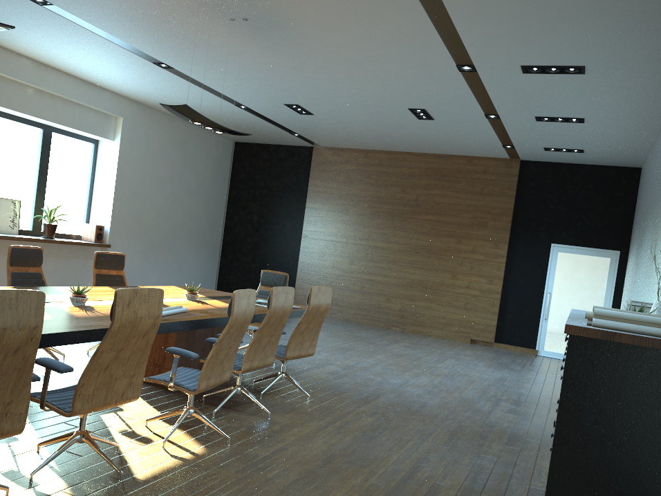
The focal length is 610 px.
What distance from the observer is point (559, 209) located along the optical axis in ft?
38.5

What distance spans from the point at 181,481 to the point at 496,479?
224cm

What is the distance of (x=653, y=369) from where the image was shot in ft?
11.1

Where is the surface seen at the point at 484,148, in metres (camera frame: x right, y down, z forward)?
(2.84, -1.83, 11.41)

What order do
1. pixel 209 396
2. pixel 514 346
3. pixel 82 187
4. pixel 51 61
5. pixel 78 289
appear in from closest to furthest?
pixel 78 289, pixel 209 396, pixel 51 61, pixel 82 187, pixel 514 346

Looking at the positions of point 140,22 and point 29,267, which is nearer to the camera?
point 29,267

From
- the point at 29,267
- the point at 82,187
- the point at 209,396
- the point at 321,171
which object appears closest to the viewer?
the point at 209,396

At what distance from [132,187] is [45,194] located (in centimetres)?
161

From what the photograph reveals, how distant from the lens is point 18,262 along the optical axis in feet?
19.6

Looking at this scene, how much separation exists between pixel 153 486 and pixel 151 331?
2.92ft

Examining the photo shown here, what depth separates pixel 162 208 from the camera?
12.5m

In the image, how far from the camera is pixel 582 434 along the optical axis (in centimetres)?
351

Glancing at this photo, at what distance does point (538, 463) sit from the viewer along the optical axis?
16.0 ft

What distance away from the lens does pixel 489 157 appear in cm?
1219

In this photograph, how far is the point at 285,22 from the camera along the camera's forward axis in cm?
635

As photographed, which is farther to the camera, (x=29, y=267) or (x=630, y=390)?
(x=29, y=267)

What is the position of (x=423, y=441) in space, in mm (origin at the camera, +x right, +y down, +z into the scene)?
(778, 1614, 5059)

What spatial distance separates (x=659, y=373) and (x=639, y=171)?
899 cm

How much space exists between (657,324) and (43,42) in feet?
26.5

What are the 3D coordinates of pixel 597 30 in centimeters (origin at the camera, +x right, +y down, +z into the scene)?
(237, -192, 552)

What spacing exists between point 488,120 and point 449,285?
4.08 m

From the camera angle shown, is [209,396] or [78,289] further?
[209,396]

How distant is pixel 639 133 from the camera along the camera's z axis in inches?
348
